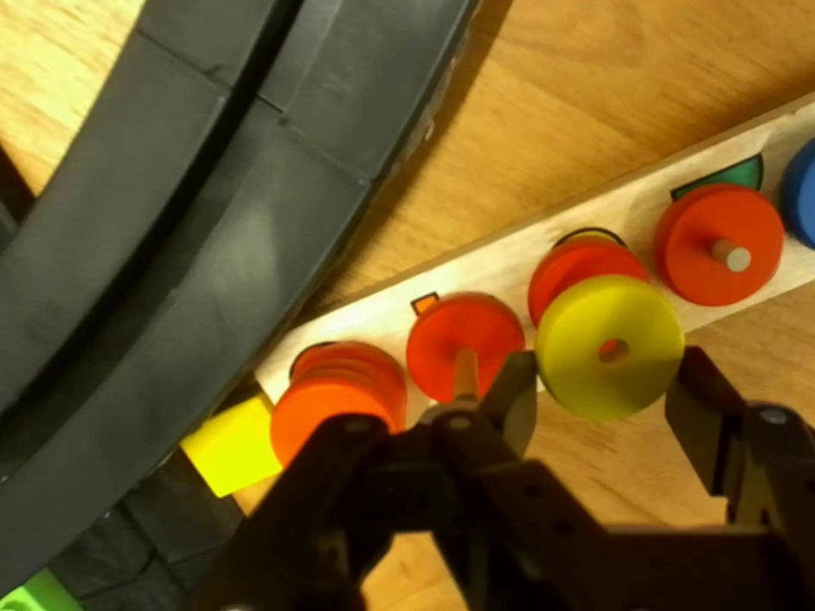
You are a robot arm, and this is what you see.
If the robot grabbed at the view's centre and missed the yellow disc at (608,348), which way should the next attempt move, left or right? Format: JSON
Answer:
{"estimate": "right"}
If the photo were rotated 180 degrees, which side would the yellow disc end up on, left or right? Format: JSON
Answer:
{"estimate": "left"}
